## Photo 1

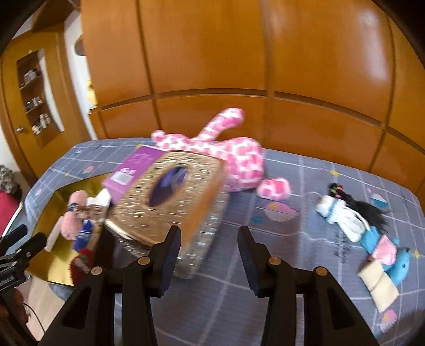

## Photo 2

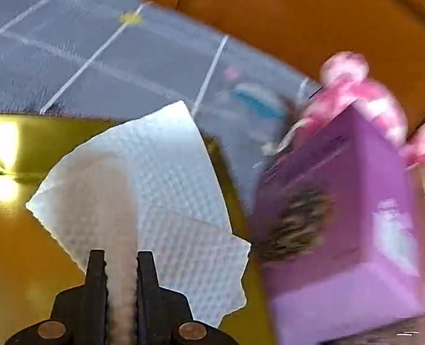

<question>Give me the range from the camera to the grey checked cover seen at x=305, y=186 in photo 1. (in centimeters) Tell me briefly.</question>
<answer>32.8cm from the camera.</answer>
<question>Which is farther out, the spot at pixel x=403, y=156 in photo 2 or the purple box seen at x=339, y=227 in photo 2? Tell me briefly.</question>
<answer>The spot at pixel x=403, y=156 in photo 2 is the more distant one.</answer>
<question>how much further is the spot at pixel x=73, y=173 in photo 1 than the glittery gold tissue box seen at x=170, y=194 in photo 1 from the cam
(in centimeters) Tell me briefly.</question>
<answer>Around 30.2cm deeper.</answer>
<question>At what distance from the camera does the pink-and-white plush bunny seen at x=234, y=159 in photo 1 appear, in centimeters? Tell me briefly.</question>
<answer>Roughly 25.4cm from the viewpoint.</answer>
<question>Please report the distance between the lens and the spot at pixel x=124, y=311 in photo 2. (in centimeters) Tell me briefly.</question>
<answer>Approximately 9.4cm.</answer>
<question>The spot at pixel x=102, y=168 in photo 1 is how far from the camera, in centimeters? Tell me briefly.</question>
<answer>Maybe 47.5cm.</answer>
